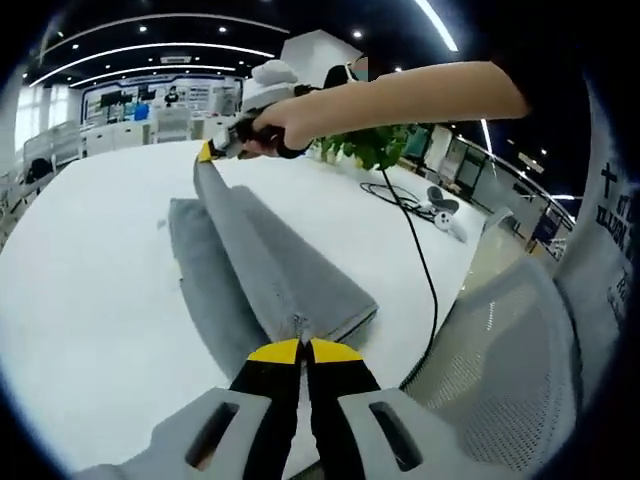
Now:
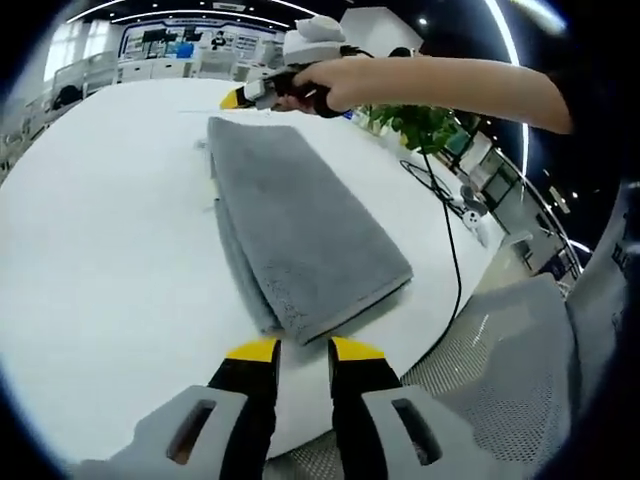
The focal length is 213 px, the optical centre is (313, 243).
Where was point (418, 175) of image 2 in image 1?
[380, 193]
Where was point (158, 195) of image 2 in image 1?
[133, 281]
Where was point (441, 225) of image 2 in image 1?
[408, 240]
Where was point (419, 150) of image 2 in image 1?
[377, 167]
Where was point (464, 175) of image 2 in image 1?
[432, 173]
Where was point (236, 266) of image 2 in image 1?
[207, 336]
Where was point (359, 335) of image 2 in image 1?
hidden
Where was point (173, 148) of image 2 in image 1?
[138, 230]
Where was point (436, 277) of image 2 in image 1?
[409, 296]
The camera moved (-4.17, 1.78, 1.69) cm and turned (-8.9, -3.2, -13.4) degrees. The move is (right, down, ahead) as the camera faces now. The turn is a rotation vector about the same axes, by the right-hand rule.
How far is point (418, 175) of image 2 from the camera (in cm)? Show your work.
Same point in image 1: (380, 193)
Lens distortion: too large to triangulate
Depth by eye: about 66.9 cm
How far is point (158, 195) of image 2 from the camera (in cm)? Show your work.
Same point in image 1: (133, 281)
Lens distortion: too large to triangulate
Depth by eye: about 18.2 cm
